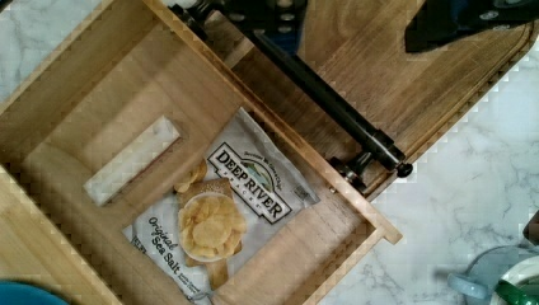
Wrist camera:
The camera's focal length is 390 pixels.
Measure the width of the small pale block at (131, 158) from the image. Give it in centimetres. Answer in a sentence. In reality, the small pale block at (131, 158) is 2.8 centimetres wide.
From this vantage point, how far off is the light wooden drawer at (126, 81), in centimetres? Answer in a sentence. The z-distance from the camera to the light wooden drawer at (126, 81) is 45.7 centimetres.
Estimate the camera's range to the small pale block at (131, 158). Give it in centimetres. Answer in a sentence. The estimated depth of the small pale block at (131, 158) from the camera is 41.2 centimetres.
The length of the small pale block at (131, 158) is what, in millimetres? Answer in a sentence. Physically, the small pale block at (131, 158) is about 113 millimetres in length.
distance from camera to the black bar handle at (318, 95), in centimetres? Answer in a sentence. The distance from the camera to the black bar handle at (318, 95) is 38.3 centimetres.
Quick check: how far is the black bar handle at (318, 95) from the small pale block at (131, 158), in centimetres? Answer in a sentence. The black bar handle at (318, 95) and the small pale block at (131, 158) sit about 20.5 centimetres from each other.
